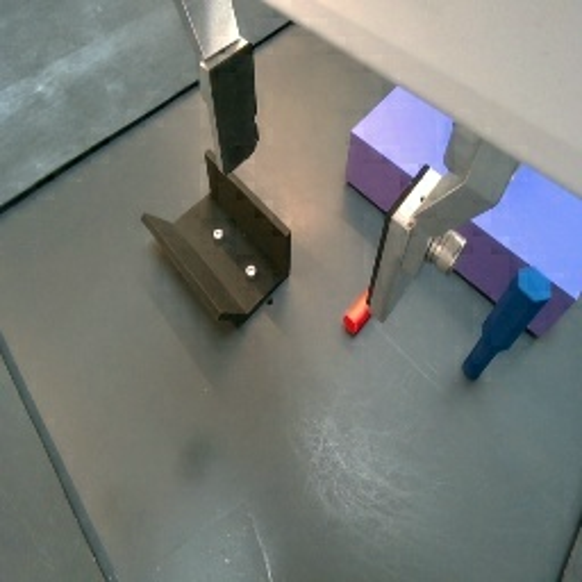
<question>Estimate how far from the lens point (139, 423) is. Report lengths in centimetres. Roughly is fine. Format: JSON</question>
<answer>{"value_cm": 29}</answer>
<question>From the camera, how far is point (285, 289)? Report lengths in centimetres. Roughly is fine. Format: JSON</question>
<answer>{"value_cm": 35}</answer>
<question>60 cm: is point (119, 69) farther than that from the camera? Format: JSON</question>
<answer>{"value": false}</answer>
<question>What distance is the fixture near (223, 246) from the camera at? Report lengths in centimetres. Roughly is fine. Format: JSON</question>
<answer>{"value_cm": 37}</answer>
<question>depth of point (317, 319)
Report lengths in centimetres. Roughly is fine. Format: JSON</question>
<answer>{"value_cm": 34}</answer>
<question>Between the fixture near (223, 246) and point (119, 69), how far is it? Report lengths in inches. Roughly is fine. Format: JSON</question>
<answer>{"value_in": 10}</answer>
